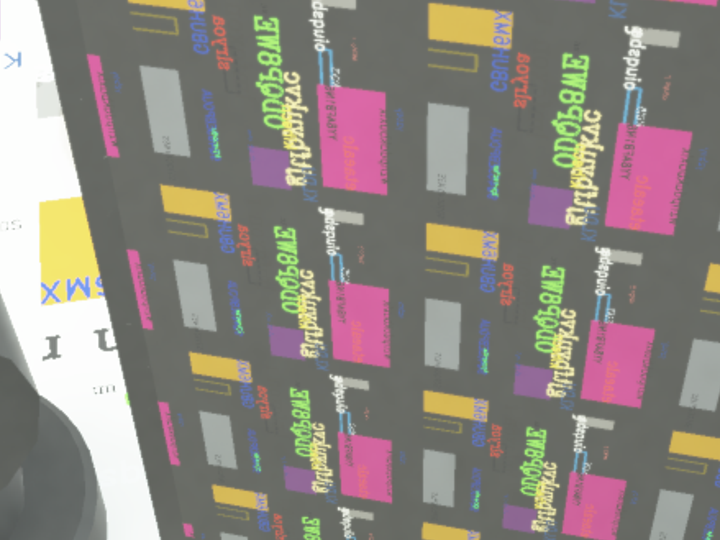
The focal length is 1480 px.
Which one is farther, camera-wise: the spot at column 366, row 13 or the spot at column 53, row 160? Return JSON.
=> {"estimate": "spot at column 53, row 160"}
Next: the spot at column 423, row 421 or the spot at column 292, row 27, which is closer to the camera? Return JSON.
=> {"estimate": "spot at column 292, row 27"}
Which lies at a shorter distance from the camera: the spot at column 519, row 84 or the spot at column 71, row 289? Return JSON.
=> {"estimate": "spot at column 519, row 84"}
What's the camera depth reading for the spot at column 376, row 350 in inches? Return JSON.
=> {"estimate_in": 14.3}
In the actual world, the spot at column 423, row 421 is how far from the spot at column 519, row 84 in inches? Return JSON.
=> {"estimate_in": 4.7}
